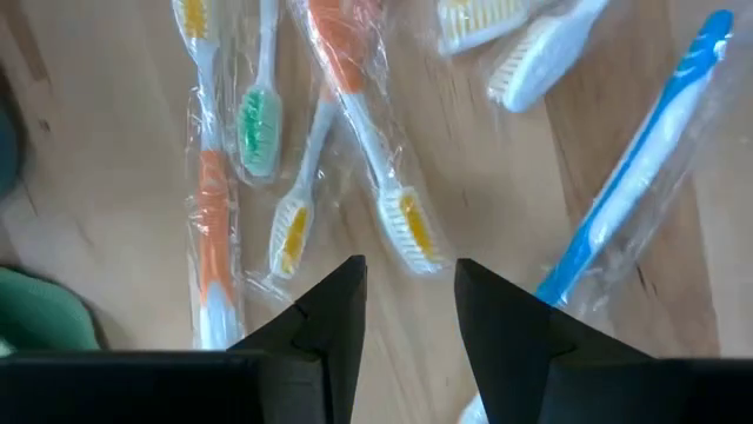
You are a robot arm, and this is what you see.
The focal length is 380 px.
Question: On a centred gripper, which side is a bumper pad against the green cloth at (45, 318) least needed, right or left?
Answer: right

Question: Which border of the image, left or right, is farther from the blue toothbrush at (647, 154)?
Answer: left

